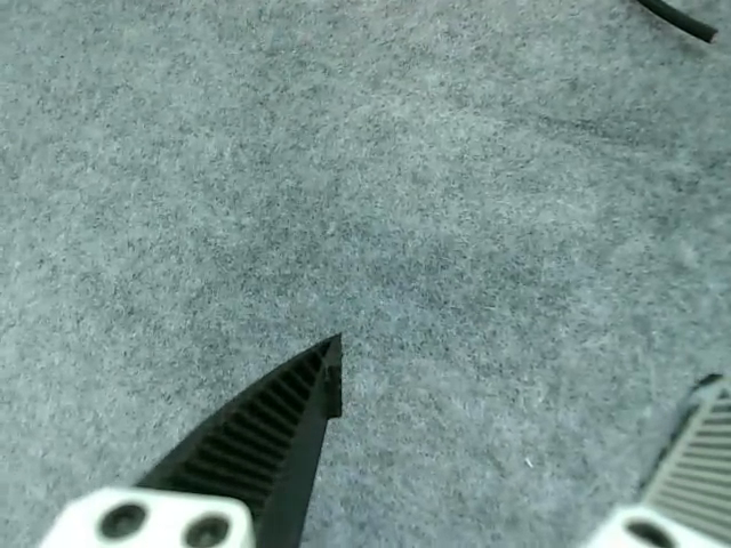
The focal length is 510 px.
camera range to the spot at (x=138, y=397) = 20.9 centimetres
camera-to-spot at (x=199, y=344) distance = 20.7 centimetres
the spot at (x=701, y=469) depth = 8.4 centimetres
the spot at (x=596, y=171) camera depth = 17.8 centimetres
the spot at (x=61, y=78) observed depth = 27.1 centimetres
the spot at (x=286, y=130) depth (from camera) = 22.1 centimetres
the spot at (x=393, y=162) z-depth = 20.2 centimetres
